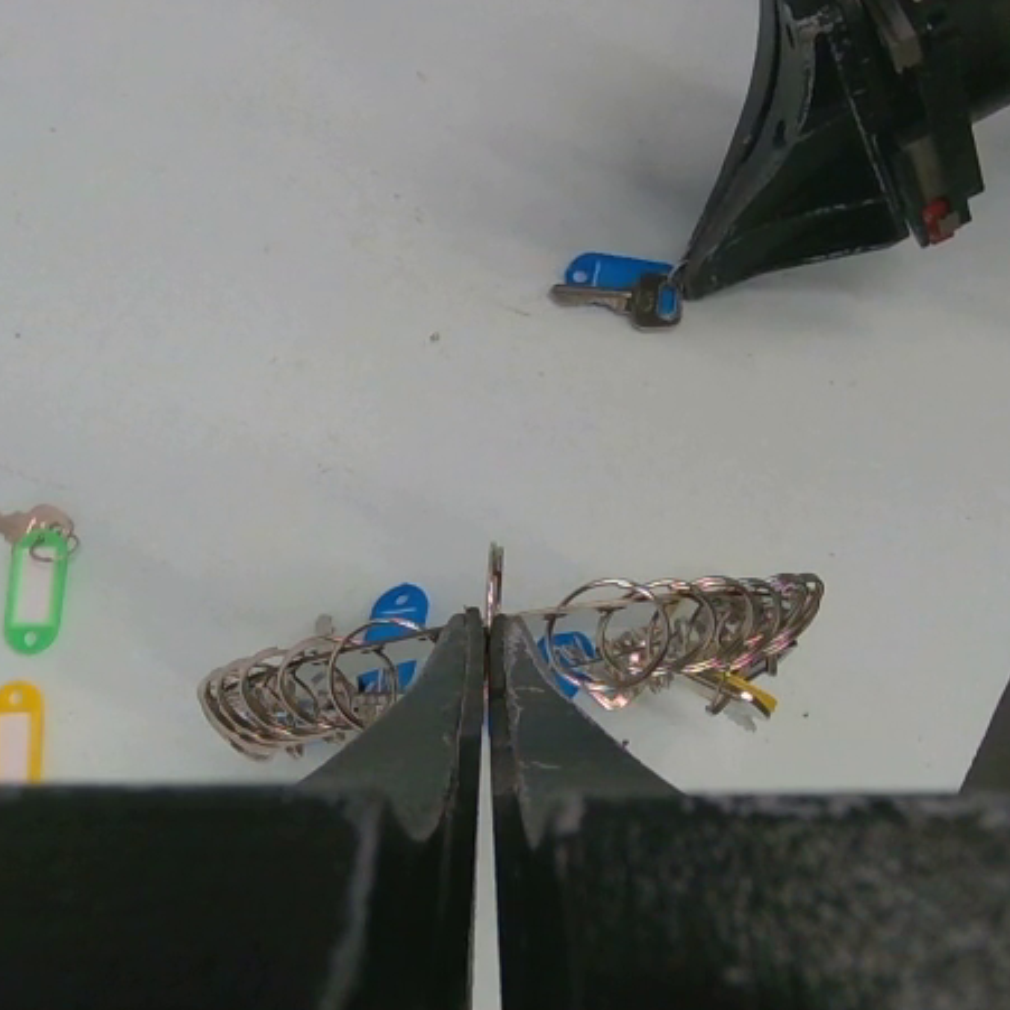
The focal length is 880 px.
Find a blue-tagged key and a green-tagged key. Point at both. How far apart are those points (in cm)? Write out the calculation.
Blue-tagged key: pixel (406, 601), depth ~ 32.7 cm
Green-tagged key: pixel (43, 556), depth ~ 34.4 cm
Gap across the image ~ 14.6 cm
Depth gap = 34.4 - 32.7 = 1.7 cm
Total distance = sqrt(gap across the image**2 + depth gap**2) = sqrt(14.6**2 + 1.7**2) = 14.7 cm
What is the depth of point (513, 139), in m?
0.383
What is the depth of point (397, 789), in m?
0.079
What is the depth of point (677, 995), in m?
0.030
